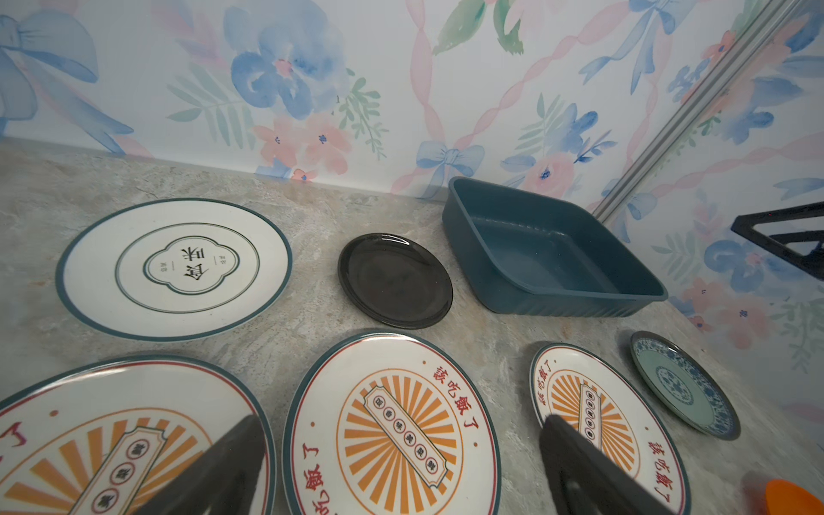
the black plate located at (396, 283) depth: 14.5 inches
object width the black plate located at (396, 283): 5.8 inches
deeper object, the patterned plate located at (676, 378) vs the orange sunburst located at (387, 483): the patterned plate
